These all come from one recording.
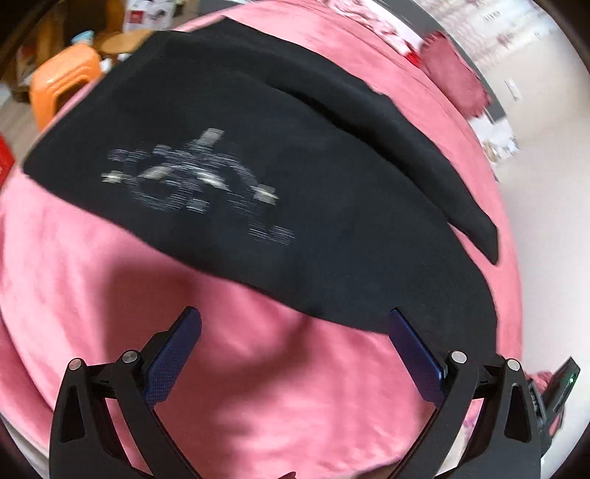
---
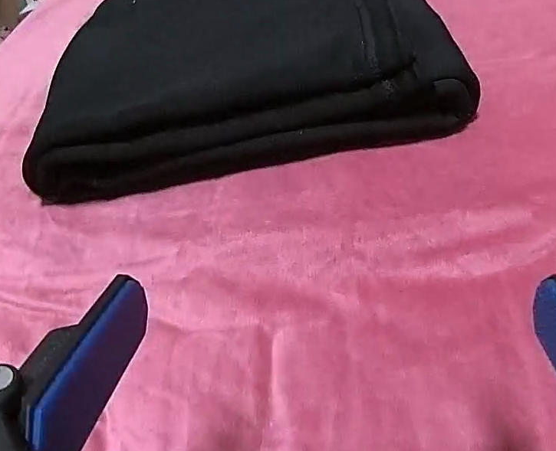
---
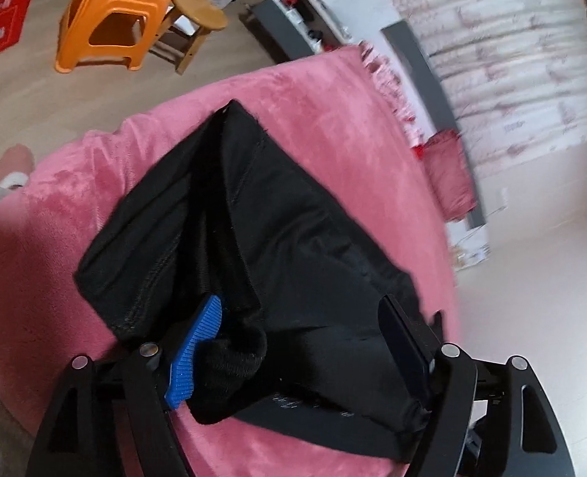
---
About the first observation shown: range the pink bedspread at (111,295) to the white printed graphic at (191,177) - 99 mm
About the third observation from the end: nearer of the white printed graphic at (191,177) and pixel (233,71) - the white printed graphic at (191,177)
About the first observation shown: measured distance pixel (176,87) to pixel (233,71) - 62 mm
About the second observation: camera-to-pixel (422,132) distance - 267 mm
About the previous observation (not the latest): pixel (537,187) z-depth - 226 mm
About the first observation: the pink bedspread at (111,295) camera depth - 110 mm
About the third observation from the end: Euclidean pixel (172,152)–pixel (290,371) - 188 mm
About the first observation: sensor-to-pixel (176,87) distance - 148 mm
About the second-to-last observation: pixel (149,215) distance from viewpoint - 283 mm
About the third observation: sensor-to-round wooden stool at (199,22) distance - 569 mm
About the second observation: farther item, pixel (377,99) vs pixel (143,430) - pixel (377,99)
